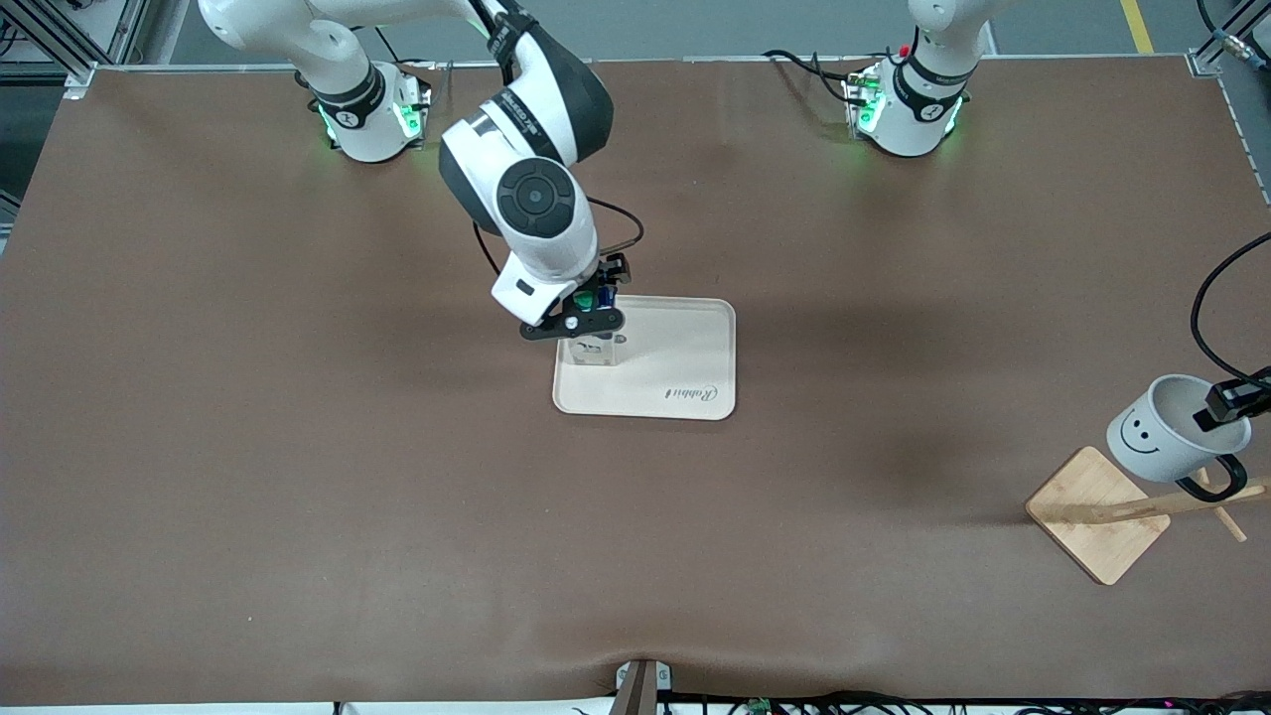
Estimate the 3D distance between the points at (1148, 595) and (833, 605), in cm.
47.0
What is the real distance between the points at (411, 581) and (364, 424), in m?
0.272
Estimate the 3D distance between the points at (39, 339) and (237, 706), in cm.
75.2
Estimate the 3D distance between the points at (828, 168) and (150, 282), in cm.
128.2
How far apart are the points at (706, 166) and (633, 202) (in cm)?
16.5
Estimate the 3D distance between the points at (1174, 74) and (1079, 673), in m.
1.196
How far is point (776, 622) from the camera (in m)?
0.978
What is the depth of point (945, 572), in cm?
99.8
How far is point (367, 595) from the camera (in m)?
1.004
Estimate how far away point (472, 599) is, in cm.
100.2
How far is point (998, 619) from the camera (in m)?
0.977
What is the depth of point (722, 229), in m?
1.217
